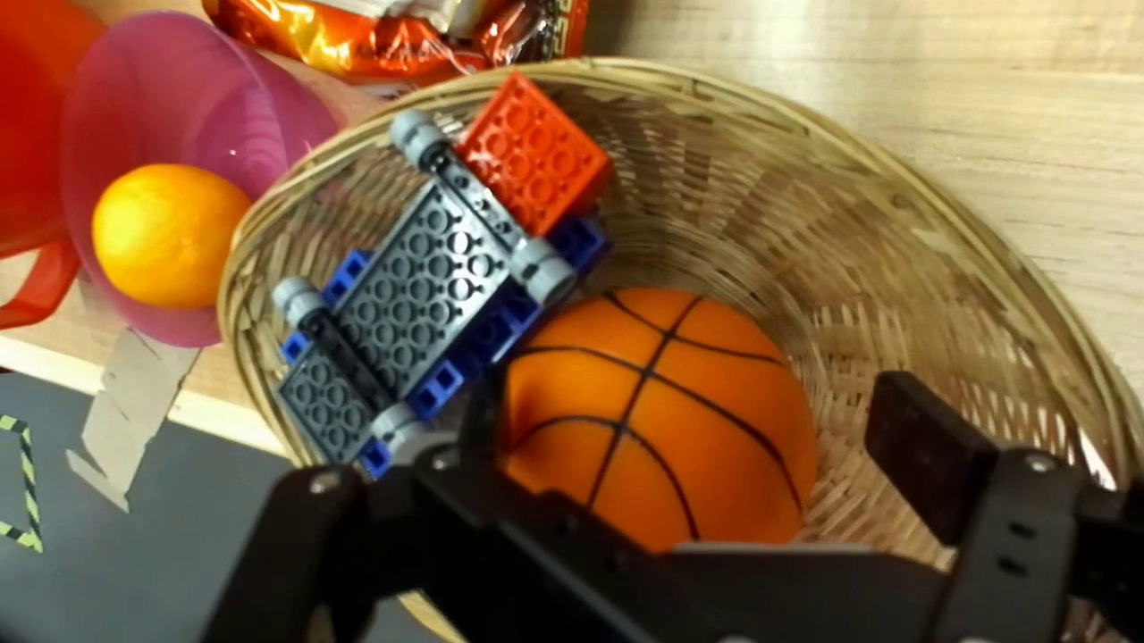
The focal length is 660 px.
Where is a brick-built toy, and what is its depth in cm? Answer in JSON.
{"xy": [428, 286], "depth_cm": 15.7}
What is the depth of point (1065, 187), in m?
0.17
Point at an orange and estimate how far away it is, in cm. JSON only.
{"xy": [169, 236], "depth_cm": 22.7}
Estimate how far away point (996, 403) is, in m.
0.15
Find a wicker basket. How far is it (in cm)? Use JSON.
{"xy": [895, 178], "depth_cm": 13.1}
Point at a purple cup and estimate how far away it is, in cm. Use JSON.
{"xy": [193, 97], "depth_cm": 25.7}
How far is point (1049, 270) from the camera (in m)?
0.18
